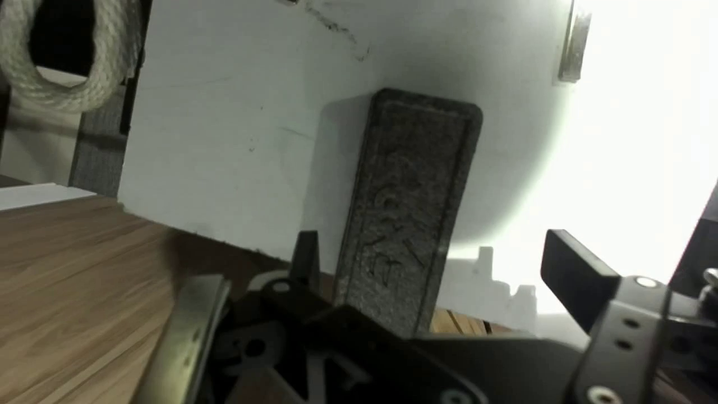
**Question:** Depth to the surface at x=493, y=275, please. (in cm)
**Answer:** It's 22.1 centimetres away.

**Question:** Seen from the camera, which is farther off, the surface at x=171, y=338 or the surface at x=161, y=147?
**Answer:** Farther: the surface at x=161, y=147

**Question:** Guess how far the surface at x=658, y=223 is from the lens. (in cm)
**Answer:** The surface at x=658, y=223 sits about 20.8 centimetres away.

